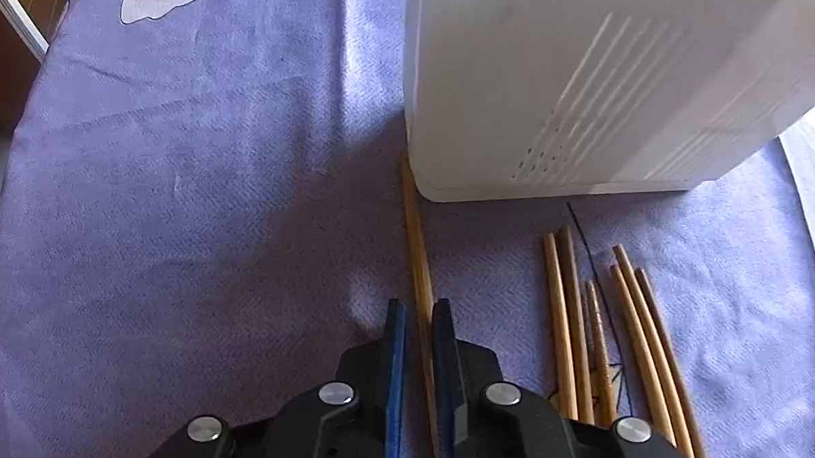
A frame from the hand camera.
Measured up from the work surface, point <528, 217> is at 0 centimetres.
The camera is 14 centimetres above the work surface.
